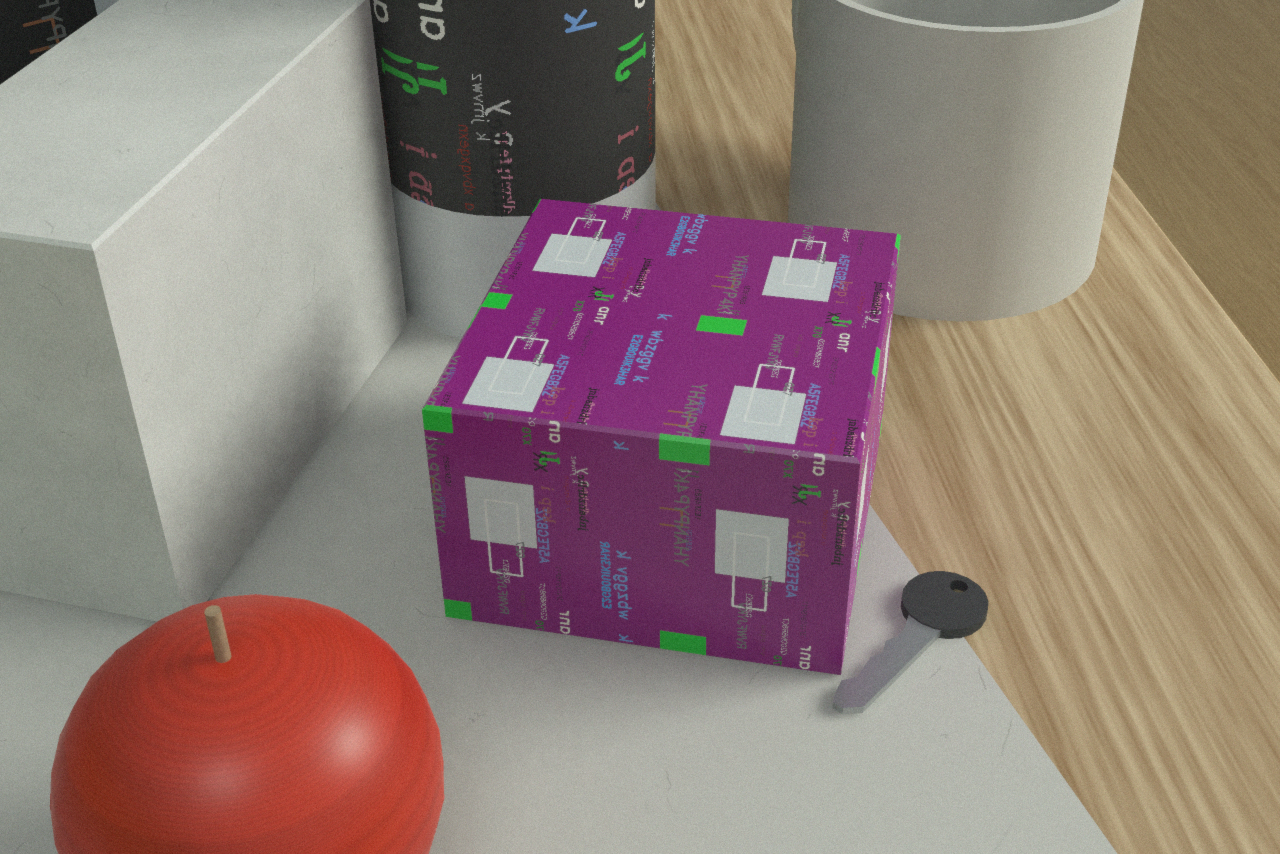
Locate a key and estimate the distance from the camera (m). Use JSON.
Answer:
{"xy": [920, 631], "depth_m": 0.339}

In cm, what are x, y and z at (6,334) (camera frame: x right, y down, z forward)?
(-12.3, -1.8, 30.7)

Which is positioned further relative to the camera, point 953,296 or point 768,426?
point 953,296

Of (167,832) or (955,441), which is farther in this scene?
(955,441)

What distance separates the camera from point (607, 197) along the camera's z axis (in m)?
0.42

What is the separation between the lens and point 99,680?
259 mm

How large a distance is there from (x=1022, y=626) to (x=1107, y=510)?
0.05 meters

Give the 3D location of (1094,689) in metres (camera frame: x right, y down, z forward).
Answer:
(0.094, 0.054, 0.329)

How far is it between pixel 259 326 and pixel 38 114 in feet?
0.21

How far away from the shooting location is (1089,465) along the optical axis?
1.275ft

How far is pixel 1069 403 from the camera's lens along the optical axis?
410 millimetres

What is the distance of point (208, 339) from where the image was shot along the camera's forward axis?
0.33m

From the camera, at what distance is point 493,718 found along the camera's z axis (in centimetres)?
32.3

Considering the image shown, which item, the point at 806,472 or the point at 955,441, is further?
the point at 955,441

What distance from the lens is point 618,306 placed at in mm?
341

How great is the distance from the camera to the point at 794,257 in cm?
35.7

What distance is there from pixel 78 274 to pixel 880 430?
194 mm

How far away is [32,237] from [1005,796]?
21.1 cm
